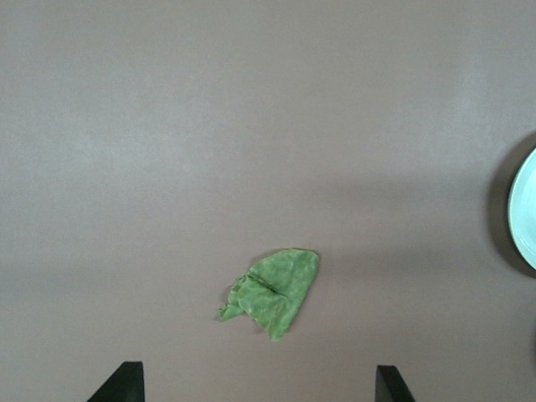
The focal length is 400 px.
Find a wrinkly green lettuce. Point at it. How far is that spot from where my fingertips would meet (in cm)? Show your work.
Where the fingertips would meet: at (260, 384), depth ~ 16.4 cm
Wrinkly green lettuce: at (271, 292), depth ~ 48.5 cm
Ahead = object depth - fingertip depth = 48.5 - 16.4 = 32.1 cm
Right of the fingertips ~ -0.7 cm
Down from the fingertips ~ 0.8 cm
Distance = sqrt(ahead**2 + right**2 + down**2) = sqrt(32.1**2 + (-0.7)**2 + 0.8**2) = 32.1 cm
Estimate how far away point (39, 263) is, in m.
0.483
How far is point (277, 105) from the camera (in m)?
0.462
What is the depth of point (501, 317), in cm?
51.7
